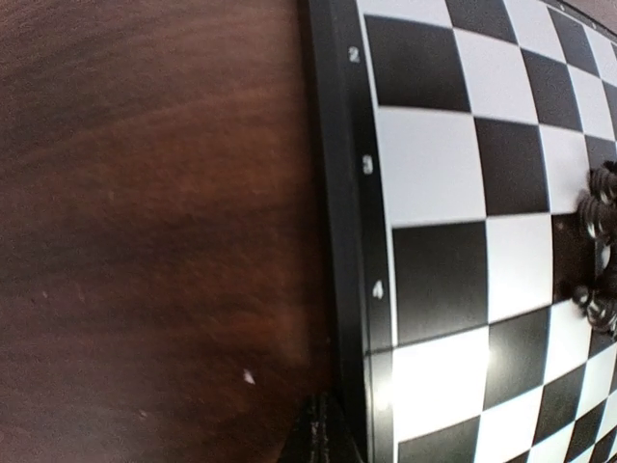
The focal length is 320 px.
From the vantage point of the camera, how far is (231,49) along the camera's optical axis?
8.7cm

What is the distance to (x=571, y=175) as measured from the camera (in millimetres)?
107

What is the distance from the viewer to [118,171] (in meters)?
0.082

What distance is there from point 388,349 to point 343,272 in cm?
2.7

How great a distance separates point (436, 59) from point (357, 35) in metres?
0.029

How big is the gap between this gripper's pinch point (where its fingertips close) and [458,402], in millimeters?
48

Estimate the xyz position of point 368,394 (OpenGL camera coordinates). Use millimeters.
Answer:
(16, -46, -90)

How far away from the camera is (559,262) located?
10.5cm

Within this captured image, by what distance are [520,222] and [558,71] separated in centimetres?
8.2

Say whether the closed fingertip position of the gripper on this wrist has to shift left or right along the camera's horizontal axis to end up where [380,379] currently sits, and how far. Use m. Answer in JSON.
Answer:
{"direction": "right", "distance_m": 0.018}

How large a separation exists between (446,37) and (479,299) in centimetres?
9.4

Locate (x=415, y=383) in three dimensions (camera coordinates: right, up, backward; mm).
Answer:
(31, -45, -93)

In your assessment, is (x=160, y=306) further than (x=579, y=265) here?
No

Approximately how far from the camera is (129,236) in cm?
8.3

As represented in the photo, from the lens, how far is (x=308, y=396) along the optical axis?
0.095 metres

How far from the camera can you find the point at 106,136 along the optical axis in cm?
8.1

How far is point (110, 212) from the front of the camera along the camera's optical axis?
82 millimetres

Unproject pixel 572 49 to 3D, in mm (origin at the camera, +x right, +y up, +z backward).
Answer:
(131, 98, -111)

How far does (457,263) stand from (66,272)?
12.2cm

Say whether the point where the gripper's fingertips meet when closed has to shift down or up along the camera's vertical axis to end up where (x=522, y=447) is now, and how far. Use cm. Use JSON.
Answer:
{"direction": "down", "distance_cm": 3.9}

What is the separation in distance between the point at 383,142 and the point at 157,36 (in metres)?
0.081

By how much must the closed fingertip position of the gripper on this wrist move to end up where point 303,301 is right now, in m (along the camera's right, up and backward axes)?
(-0.005, 0.035, -0.001)

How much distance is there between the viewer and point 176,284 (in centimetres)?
8.6
